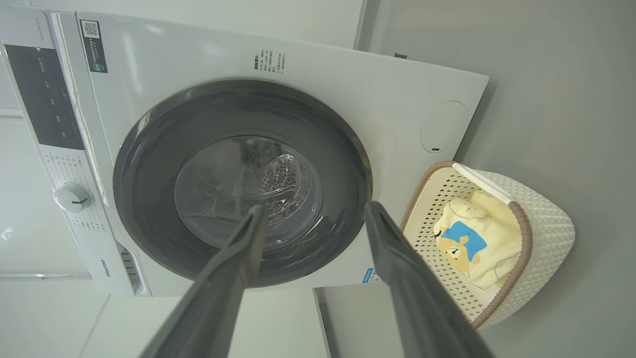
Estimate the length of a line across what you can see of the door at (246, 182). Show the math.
Physical size ≈ 45.8 cm
Opposite edges: (115, 166), (369, 197)
Size in the image = √((369 − 115)² + (197 − 166)²) = 256 px
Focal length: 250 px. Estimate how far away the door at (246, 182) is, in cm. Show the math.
Distance from the camera = focal length × physical size ÷ size in the image = 250 × 45.8 ÷ 256 = 44.7 cm
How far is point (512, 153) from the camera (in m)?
0.46
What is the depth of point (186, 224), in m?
0.52
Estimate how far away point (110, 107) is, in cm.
37.0
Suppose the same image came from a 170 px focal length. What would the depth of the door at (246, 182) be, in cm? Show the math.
Distance from the camera = focal length × physical size ÷ size in the image = 170 × 45.8 ÷ 256 = 30.4 cm
